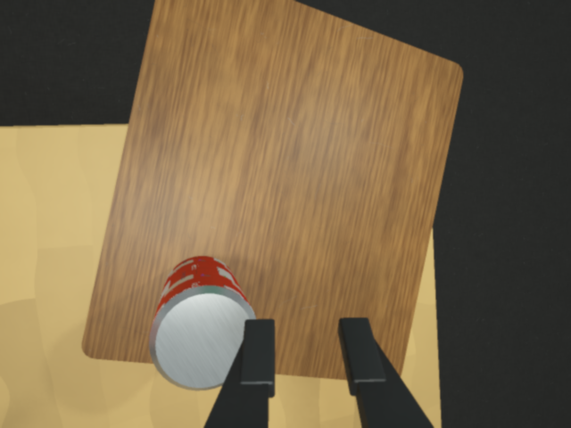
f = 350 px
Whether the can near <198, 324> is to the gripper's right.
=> nope
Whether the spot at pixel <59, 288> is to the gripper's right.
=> nope
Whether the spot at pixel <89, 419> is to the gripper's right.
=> nope
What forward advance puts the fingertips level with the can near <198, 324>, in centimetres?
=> Ignoring sideways offset, the can near <198, 324> is ahead of the fingertips along the approach axis by 6.3cm.
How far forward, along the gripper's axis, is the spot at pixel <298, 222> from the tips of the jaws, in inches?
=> The fingertips would come level with the spot at pixel <298, 222> after a forward move of 8.4in.
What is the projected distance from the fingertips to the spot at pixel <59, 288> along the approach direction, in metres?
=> The along-axis distance from the fingertips to the spot at pixel <59, 288> works out to 0.145m.
